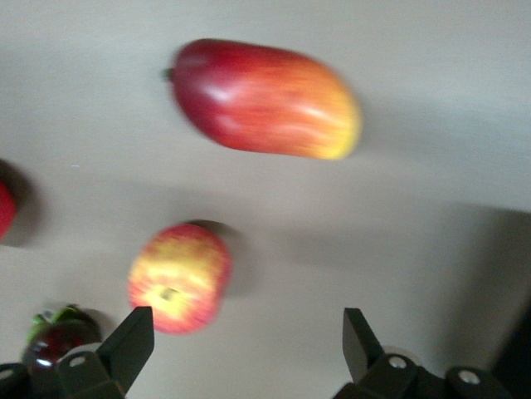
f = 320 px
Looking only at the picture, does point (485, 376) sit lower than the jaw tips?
Yes
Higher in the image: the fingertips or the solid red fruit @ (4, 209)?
The solid red fruit @ (4, 209)
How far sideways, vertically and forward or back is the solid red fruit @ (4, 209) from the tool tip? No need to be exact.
Left by 19 cm, up by 5 cm, forward by 9 cm
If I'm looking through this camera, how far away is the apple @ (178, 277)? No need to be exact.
Approximately 21 cm
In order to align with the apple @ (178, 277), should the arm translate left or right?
Left
